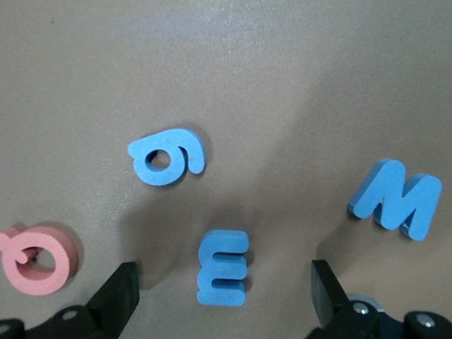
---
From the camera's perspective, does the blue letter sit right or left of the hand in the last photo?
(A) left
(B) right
(B)
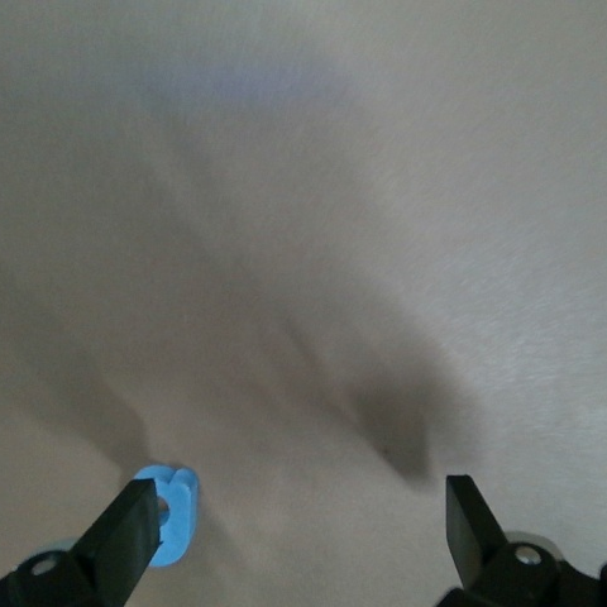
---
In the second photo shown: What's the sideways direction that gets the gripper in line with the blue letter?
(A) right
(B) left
(B)
